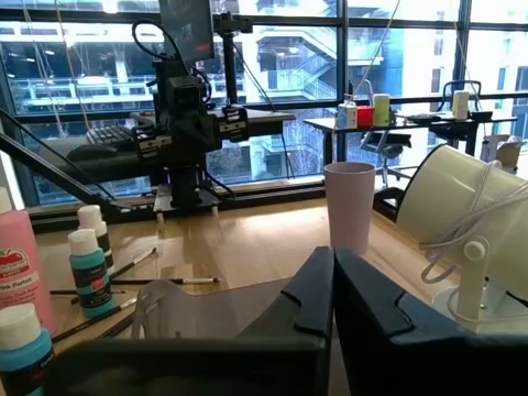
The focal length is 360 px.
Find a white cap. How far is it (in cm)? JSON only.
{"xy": [13, 322], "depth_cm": 24.7}
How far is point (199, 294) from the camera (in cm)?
45.1
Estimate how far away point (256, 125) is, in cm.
120.5
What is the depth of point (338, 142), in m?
3.460
